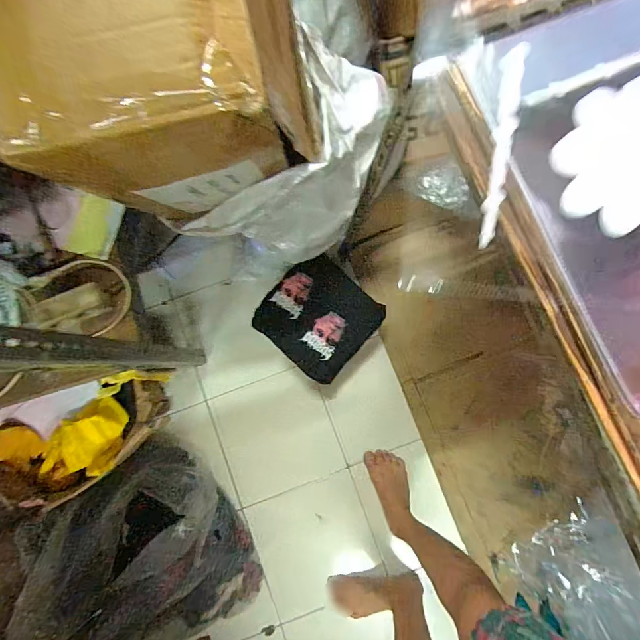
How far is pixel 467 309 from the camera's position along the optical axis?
102.1 cm

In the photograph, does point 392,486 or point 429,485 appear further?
point 429,485

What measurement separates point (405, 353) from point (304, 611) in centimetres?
73.1

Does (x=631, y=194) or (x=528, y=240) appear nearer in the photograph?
(x=631, y=194)

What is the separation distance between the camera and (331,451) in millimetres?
1070

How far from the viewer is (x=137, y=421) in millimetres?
923

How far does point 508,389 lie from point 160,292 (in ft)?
3.203

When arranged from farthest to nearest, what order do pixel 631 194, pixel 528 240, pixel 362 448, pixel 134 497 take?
pixel 362 448 > pixel 134 497 > pixel 528 240 > pixel 631 194

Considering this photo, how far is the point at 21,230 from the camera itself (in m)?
0.687

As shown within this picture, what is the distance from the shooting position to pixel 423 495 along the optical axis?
1131 millimetres

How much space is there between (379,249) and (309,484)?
26.68 inches

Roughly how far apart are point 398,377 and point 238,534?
592mm

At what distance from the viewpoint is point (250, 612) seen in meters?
0.990

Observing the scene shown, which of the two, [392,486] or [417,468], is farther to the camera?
[417,468]

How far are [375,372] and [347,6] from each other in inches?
34.62

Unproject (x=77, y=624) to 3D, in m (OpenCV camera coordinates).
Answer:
(-0.538, 0.675, 0.842)

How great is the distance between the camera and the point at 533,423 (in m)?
0.973

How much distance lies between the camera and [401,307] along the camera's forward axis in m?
1.052

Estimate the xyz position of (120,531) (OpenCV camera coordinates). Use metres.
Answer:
(-0.477, 0.505, 0.908)

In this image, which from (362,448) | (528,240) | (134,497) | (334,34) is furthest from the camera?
(362,448)

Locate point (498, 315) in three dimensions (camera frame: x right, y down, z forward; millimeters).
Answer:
(467, -13, 995)

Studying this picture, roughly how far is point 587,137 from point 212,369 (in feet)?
3.183

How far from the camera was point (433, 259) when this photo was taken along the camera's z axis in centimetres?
100.5
